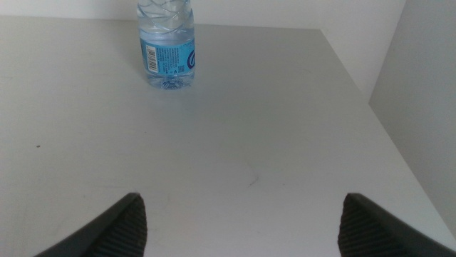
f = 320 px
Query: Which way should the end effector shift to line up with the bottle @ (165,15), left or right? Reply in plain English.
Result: Should be left.
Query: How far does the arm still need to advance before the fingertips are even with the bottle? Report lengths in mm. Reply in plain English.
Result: The bottle: 285 mm.
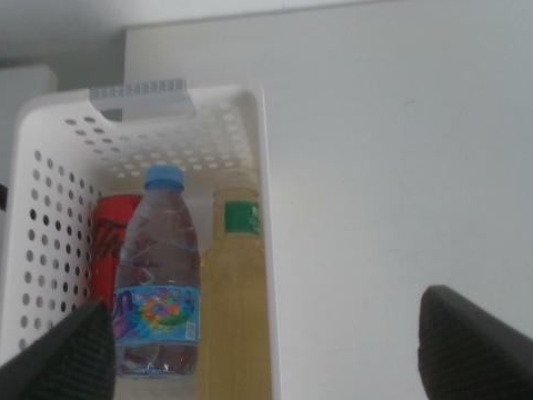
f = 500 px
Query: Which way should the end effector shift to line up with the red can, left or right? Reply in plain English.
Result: Should be left.
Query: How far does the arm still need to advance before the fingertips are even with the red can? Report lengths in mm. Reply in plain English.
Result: The red can: 302 mm.
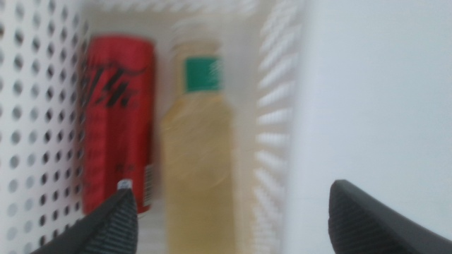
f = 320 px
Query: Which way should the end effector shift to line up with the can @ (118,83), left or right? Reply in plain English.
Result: Should be left.
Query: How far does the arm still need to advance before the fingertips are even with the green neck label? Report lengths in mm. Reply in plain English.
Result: The green neck label: 137 mm.
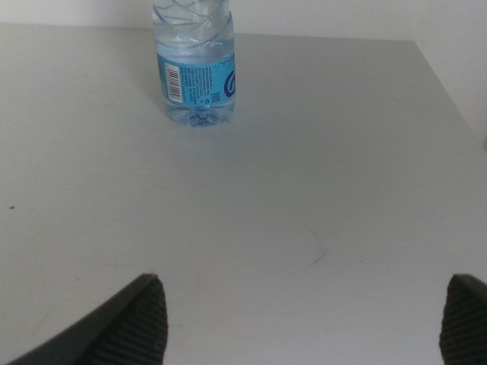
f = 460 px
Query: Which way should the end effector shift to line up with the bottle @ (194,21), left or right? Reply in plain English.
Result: Should be left.
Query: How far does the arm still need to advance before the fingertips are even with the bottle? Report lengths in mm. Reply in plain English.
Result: The bottle: 286 mm.
